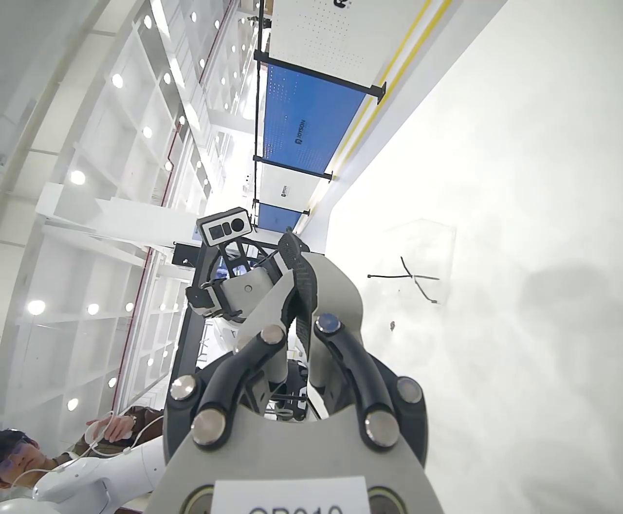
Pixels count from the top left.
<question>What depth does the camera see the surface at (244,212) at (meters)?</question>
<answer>It's roughly 0.316 meters from the lens.</answer>
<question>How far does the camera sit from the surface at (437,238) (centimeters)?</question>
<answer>Around 28.7 centimeters.</answer>
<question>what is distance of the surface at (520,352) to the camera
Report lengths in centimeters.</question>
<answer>17.1 centimeters from the camera.</answer>
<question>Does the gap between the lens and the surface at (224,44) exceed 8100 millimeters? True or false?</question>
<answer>false</answer>
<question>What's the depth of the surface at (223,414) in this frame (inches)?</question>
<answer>Around 2.4 inches.</answer>
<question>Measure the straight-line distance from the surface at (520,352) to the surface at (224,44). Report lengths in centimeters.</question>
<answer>That's roughly 664.7 centimeters.</answer>
